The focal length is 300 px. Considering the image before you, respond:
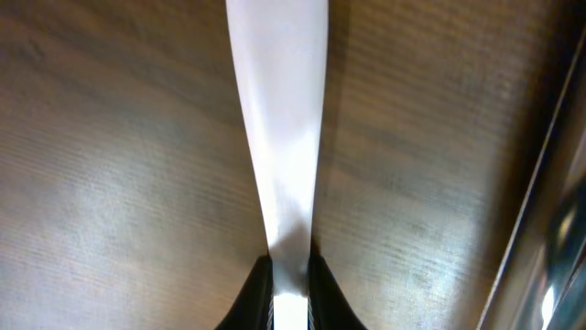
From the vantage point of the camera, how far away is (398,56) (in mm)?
71

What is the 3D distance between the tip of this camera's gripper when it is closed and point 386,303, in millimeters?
36

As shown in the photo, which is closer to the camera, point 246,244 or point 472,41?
point 472,41

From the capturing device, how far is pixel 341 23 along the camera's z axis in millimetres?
69

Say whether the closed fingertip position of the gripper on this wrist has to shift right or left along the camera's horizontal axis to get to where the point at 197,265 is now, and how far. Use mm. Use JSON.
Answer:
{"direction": "left", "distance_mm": 32}

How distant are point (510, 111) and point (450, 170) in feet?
0.07

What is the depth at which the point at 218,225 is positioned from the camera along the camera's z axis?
9.3cm

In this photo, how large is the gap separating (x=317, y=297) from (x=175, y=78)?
6.4cm

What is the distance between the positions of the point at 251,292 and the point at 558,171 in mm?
82

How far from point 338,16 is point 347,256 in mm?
69

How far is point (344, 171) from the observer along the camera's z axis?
0.08 meters

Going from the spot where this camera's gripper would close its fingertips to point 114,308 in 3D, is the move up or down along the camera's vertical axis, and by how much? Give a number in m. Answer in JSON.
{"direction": "down", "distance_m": 0.021}

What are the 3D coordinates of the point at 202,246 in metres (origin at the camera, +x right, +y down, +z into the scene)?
(-0.030, 0.026, 0.097)

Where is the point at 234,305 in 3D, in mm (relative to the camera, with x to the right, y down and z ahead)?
(-13, 30, 64)

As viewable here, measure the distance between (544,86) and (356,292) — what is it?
79 mm

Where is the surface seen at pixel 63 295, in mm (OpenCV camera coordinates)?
(-87, 49, 112)

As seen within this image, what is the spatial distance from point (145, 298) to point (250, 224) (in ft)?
0.18

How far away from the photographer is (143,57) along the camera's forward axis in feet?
0.25

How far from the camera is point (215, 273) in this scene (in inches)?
3.99

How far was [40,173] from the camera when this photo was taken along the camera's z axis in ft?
0.30

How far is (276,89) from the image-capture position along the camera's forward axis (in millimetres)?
73

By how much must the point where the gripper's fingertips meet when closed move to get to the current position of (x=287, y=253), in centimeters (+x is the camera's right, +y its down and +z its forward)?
(-0.1, -0.7, -0.3)

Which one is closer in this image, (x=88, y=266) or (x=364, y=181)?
(x=364, y=181)

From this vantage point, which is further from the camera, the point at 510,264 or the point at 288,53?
the point at 510,264

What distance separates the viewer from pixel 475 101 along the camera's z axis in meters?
0.07
